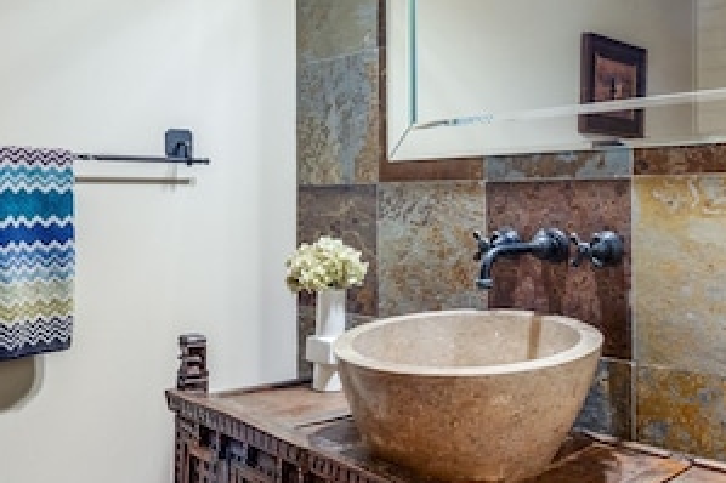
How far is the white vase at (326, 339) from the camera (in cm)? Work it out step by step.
Edges: (329, 288), (320, 392)
Real span ≈ 22.5 cm
Span in pixels = √((329 - 320)² + (392 - 288)²) = 104 px
Focal length ≈ 720 px
Distance from the camera = focal length × real span / span in pixels = 720 × 22.5 / 104 = 155.8 cm
